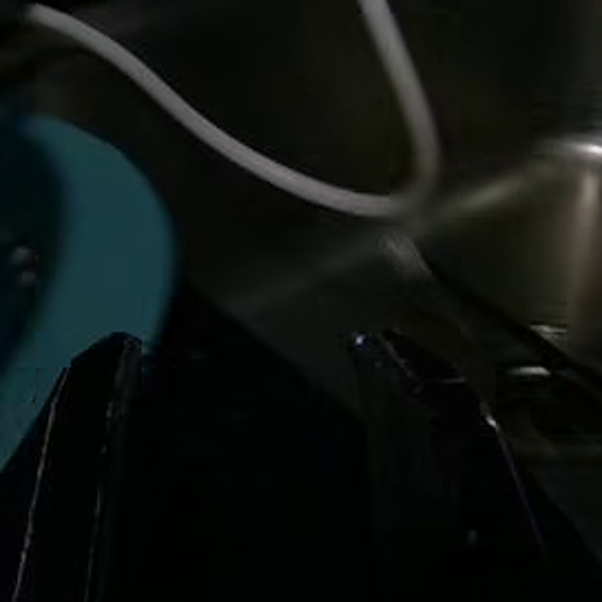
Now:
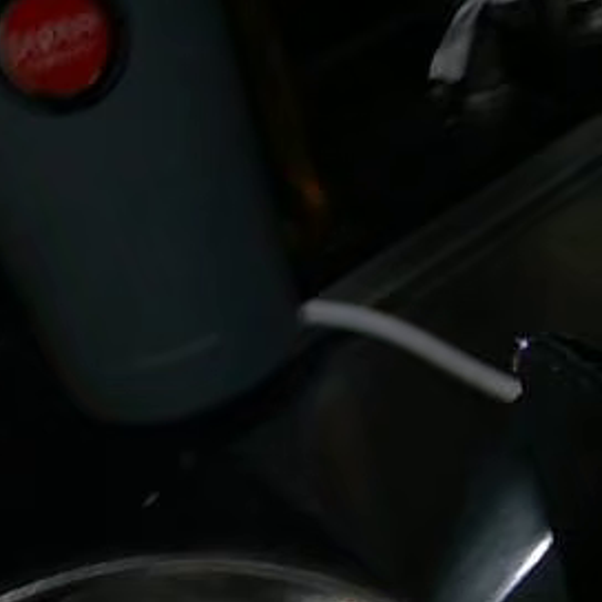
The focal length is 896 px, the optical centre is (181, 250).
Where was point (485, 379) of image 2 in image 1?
[189, 118]
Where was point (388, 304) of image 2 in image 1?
[118, 38]
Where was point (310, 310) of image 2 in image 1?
[36, 11]
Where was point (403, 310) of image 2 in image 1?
[131, 47]
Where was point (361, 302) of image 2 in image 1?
[93, 29]
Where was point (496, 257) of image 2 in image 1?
[228, 26]
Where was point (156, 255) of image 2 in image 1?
out of view
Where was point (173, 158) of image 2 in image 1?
out of view
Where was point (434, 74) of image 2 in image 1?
out of view
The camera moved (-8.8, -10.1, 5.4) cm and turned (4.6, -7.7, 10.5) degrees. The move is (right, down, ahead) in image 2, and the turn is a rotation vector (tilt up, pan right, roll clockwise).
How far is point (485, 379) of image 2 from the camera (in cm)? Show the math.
In image 1: (189, 118)
Lens distortion: small
With the camera's turn undone = (189, 118) rotated by (-4.6, 7.7, -10.5) degrees = (291, 179)
Disparity in y = 179 - 379 = -200 px
Pixels from centre = 179 - 250 = -71 px
Depth = (focal length × move down - pixels from centre × move ahead) / disparity = (896 × (-10.1) - (-71) × 5.4) / (-200) = (-9049.6 - (-383.4)) / (-200) = -8666.2 / (-200) = 43.3 cm
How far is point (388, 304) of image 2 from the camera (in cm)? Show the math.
In image 1: (118, 38)
Lens distortion: small
With the camera's turn undone = (118, 38) rotated by (-4.6, 7.7, -10.5) degrees = (208, 117)
Disparity in y = 117 - 304 = -187 px
Pixels from centre = 117 - 250 = -133 px
Depth = (focal length × move down - pixels from centre × move ahead) / disparity = (896 × (-10.1) - (-133) × 5.4) / (-187) = (-9049.6 - (-718.2)) / (-187) = -8331.4 / (-187) = 44.6 cm
